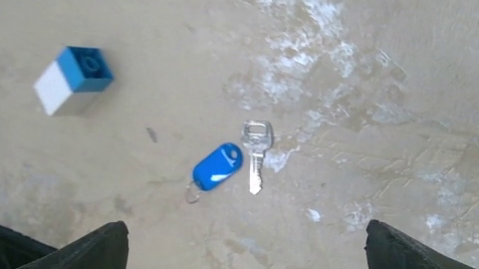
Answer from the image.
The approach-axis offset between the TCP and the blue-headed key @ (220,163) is 156 millimetres.
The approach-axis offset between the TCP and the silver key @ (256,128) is 165 millimetres.
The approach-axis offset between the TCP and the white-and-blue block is 228 millimetres.
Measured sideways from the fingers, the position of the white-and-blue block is 141 millimetres to the left.
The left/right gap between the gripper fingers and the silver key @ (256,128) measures 9 millimetres to the right.
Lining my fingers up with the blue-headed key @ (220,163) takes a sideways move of 19 millimetres to the left.
